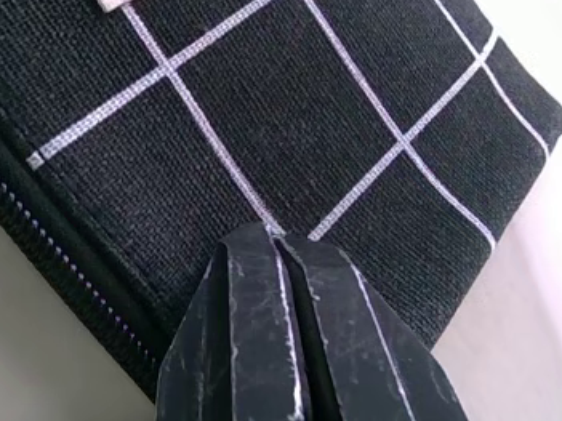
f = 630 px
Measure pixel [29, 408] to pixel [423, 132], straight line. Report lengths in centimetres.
9.0
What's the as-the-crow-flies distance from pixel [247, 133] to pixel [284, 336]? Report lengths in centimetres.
4.7
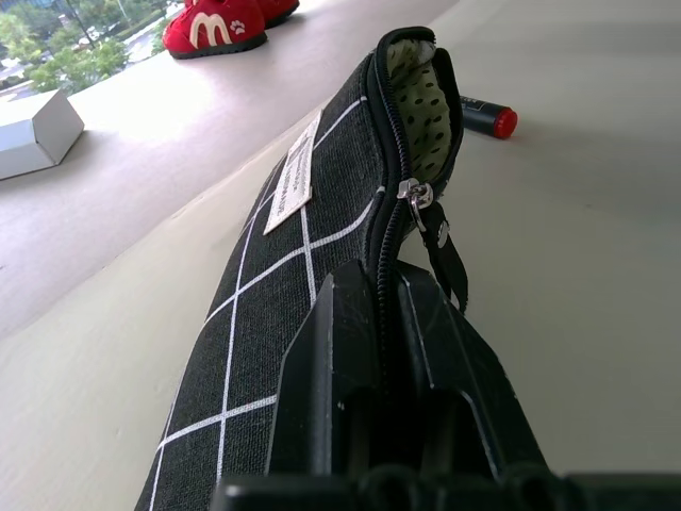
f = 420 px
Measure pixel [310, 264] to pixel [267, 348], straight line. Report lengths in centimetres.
2.6
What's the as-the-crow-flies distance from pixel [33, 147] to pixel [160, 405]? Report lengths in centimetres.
29.1
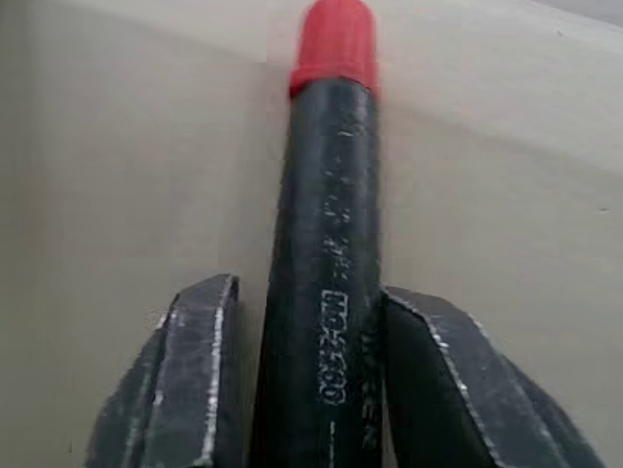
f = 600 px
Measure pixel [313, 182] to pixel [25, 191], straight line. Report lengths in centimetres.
5.1
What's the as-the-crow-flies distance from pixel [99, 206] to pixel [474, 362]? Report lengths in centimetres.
6.9
